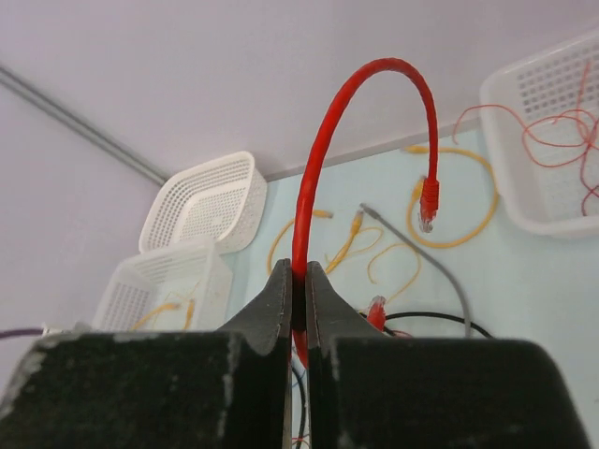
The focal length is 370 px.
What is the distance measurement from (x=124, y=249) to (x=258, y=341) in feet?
3.075

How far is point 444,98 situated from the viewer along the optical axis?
61.0 cm

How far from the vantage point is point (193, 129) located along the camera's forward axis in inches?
31.18

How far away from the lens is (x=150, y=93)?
0.712m

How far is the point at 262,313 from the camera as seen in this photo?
0.293ft

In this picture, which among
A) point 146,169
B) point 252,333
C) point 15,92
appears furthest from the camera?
point 146,169

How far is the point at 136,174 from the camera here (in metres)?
0.948

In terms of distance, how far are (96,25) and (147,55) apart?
0.274 feet

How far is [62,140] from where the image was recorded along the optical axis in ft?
2.656

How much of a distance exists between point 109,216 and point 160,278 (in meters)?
0.193

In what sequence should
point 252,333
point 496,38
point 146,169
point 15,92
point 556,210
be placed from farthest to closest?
1. point 146,169
2. point 15,92
3. point 496,38
4. point 556,210
5. point 252,333

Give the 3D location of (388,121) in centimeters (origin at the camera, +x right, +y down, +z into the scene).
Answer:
(15.8, -19.6, 67.7)

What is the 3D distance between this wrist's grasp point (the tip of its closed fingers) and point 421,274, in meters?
0.433

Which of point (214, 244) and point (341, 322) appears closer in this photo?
point (341, 322)

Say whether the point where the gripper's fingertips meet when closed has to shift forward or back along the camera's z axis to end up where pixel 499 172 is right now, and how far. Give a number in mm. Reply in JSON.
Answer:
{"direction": "forward", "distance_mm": 286}

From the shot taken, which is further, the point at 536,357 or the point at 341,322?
the point at 341,322

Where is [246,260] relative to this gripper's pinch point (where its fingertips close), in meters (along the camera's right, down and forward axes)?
(-0.119, 0.054, 0.628)

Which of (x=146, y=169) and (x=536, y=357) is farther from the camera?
(x=146, y=169)

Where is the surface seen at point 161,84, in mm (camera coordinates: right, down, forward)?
(-269, -270, 689)

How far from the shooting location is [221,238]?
0.719 metres

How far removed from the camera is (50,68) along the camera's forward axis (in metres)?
0.697

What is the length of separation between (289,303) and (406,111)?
62.3 centimetres

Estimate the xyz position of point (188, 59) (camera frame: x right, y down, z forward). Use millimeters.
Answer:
(-197, -287, 623)

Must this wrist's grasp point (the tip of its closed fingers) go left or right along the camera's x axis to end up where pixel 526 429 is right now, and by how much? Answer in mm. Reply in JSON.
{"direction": "right", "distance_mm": 19}

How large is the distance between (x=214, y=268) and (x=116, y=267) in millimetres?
334

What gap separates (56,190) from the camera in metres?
0.790

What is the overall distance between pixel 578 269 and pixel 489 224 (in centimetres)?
11.9
